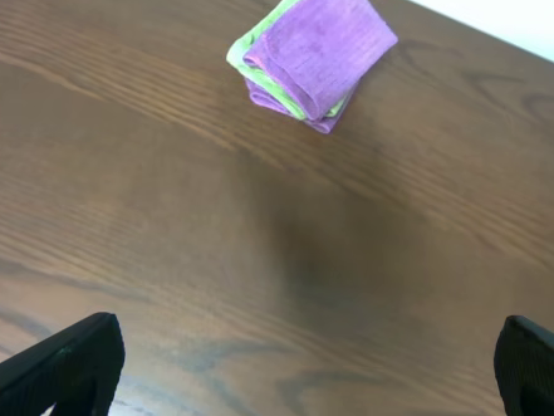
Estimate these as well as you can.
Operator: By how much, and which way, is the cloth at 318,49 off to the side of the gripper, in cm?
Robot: 1.3 cm right
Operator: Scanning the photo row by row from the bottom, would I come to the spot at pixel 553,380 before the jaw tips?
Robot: yes
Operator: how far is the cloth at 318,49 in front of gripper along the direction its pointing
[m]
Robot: 0.390 m
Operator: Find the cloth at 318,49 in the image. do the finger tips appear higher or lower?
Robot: lower
